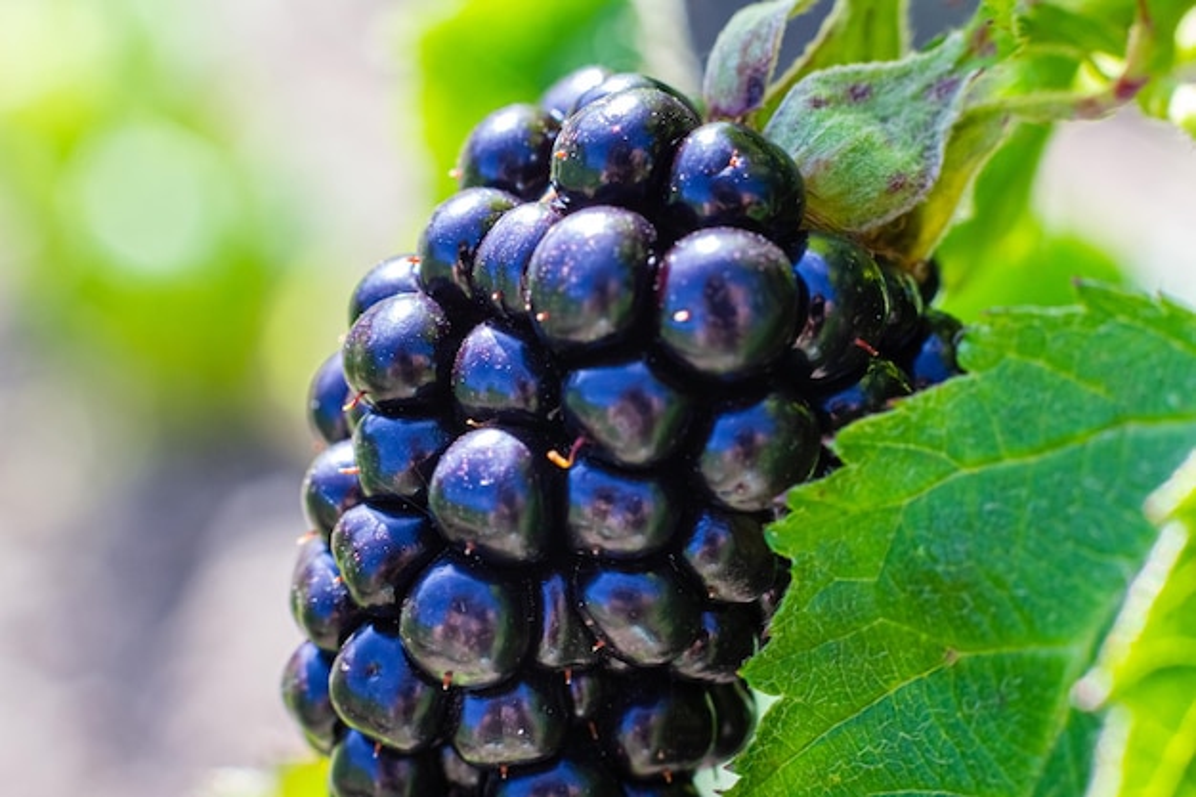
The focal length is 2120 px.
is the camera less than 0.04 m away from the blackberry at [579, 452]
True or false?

False

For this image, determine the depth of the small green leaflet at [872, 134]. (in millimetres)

82 mm

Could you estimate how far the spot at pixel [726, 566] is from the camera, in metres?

0.077 m

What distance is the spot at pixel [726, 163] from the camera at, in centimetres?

7.7 cm

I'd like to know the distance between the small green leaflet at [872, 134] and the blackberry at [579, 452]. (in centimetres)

1.8 cm

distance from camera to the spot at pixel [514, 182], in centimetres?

8.5 cm

